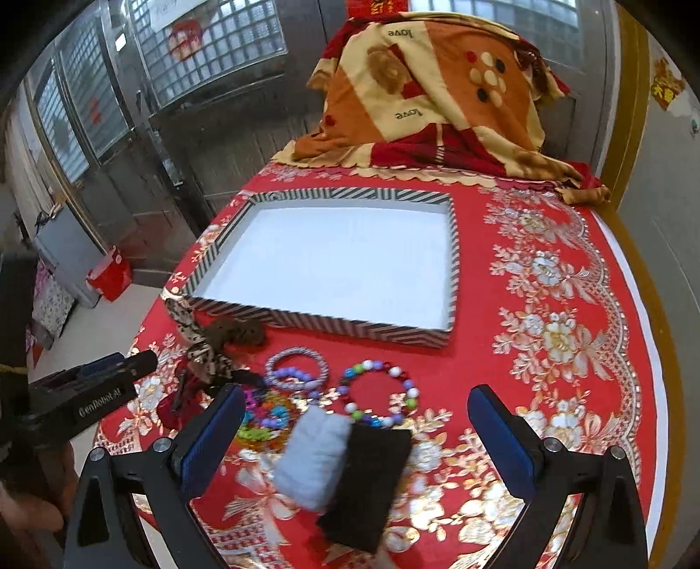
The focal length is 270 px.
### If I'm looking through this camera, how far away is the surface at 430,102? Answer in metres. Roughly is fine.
0.44 m

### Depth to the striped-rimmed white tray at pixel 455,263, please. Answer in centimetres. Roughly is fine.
27 cm

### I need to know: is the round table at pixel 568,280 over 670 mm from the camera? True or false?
False

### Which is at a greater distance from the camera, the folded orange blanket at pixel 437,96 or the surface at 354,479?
The folded orange blanket at pixel 437,96

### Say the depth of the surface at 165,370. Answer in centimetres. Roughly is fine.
28 cm

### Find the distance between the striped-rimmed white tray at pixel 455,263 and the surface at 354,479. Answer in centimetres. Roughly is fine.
23 cm

